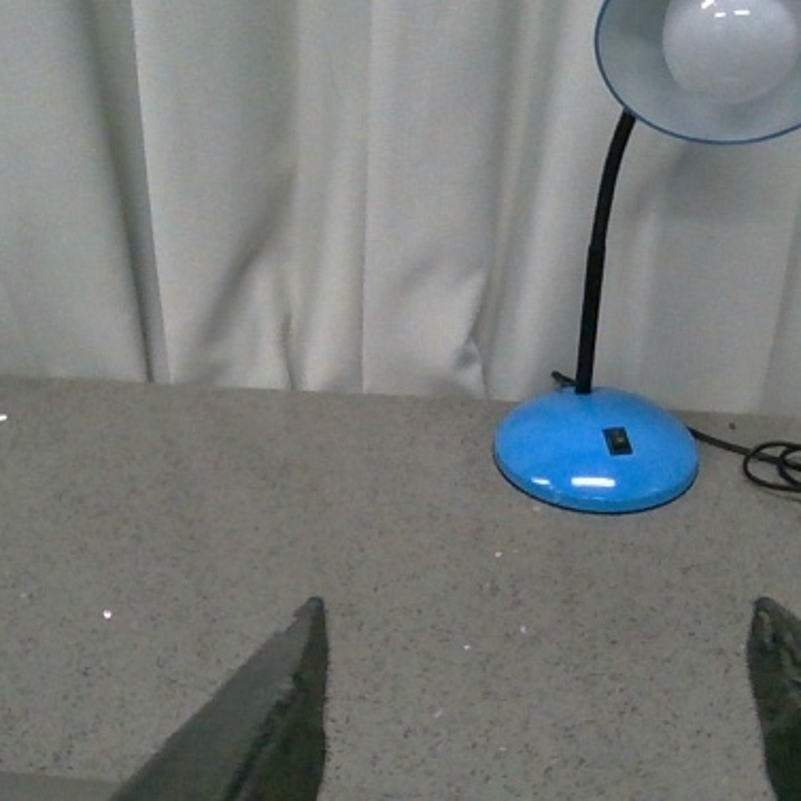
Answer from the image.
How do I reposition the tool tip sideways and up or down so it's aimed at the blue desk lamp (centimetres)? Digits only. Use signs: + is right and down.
[10.9, -4.1]

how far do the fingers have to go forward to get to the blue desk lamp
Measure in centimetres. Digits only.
31.1

